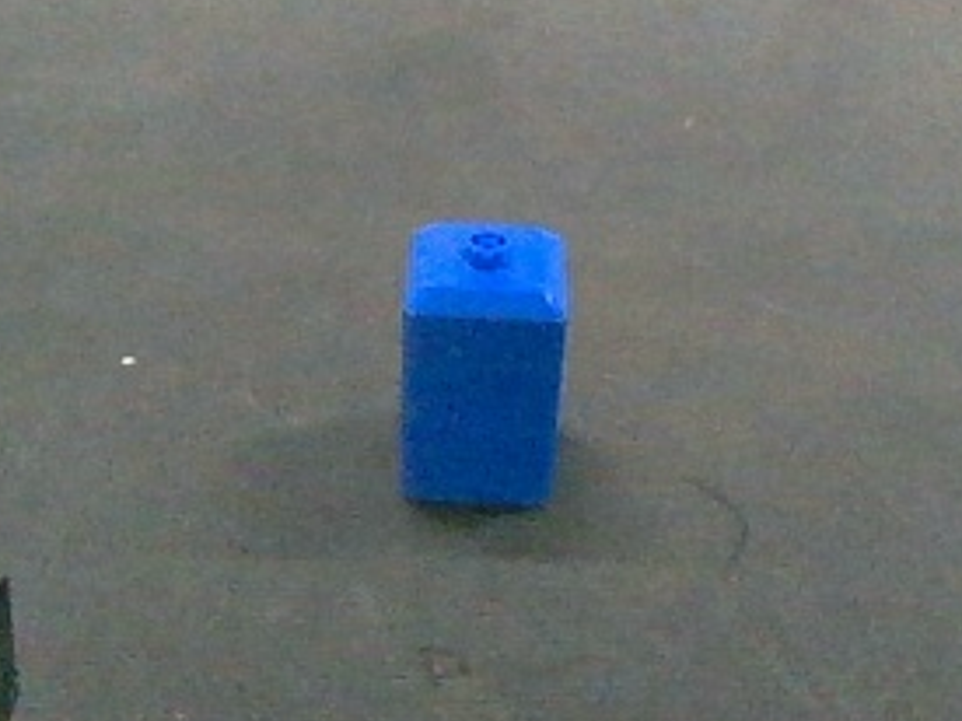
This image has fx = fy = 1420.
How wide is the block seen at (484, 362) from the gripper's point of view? It's about 4.4 cm across.
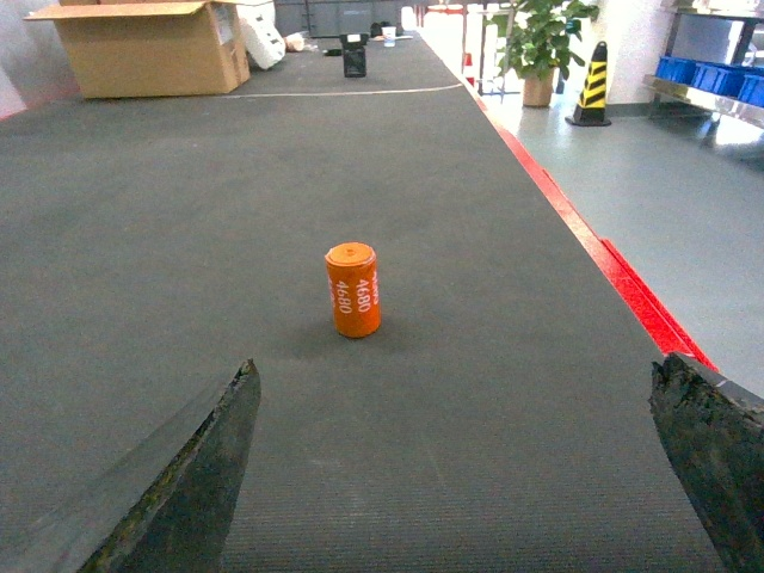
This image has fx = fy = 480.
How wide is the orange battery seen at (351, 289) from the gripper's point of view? It's about 4.1 cm across.
